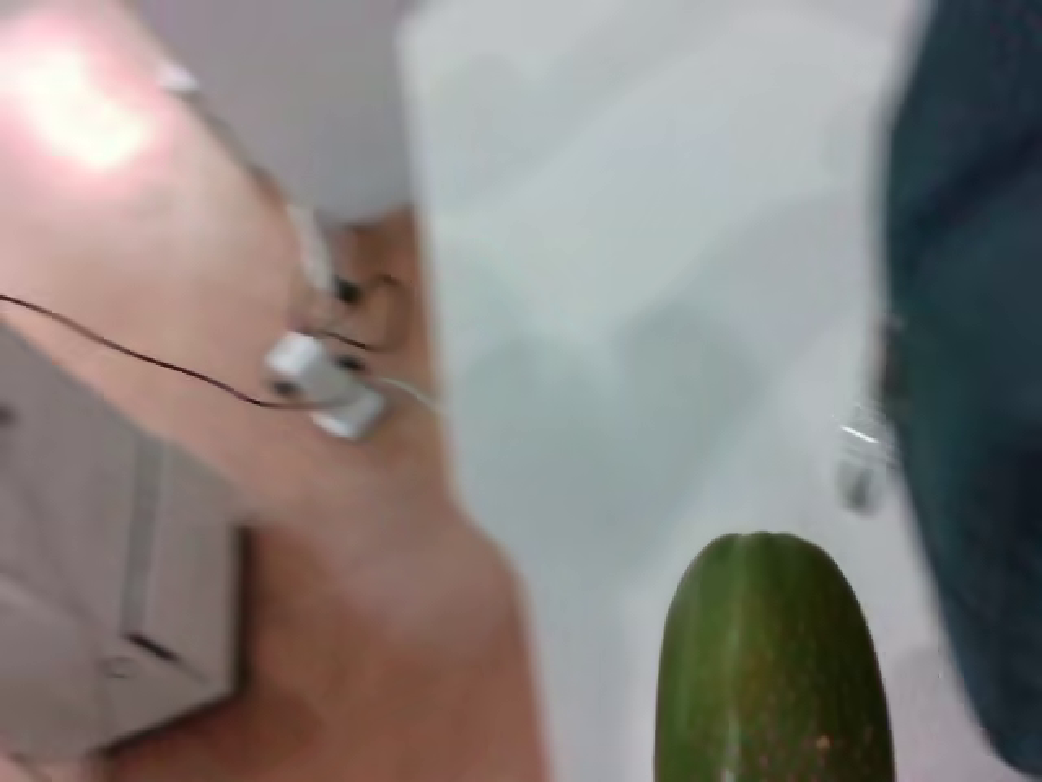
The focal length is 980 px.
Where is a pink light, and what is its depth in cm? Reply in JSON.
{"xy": [77, 113], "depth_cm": 192.7}
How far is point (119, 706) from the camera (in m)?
0.977
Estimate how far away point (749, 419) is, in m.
0.323
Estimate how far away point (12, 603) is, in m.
0.809
